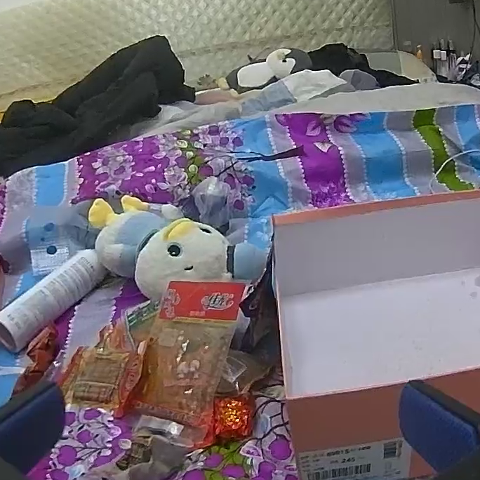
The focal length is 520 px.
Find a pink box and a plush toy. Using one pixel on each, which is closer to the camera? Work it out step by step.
Pink box: at (452, 291), depth ~ 64.6 cm
Plush toy: at (140, 243), depth ~ 72.2 cm
Comparison: 64.6 < 72.2
Closer to the camera: pink box
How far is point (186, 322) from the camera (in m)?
0.568
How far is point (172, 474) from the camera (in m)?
0.462
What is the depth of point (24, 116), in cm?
121.3
